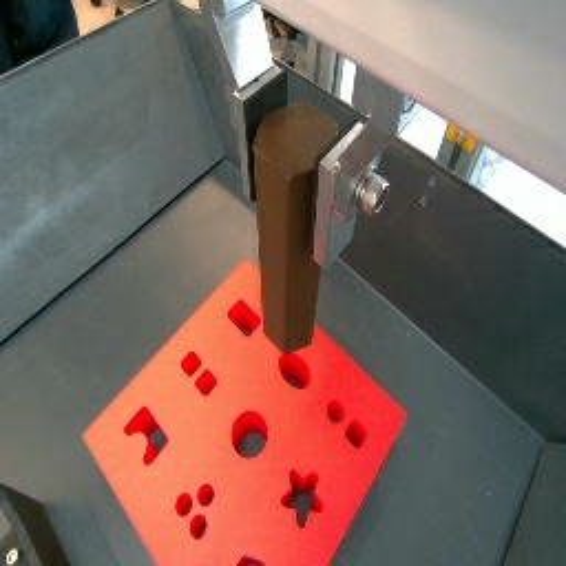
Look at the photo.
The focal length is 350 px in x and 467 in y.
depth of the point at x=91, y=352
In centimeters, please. The point at x=91, y=352 sits about 43 cm away.
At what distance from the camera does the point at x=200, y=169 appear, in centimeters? The point at x=200, y=169 sits about 57 cm away.
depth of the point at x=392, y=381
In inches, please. About 16 in from the camera.
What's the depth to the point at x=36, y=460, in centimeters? 37 cm, roughly.
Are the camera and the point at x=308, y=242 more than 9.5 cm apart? Yes
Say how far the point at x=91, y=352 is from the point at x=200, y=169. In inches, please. Estimated: 11 in.
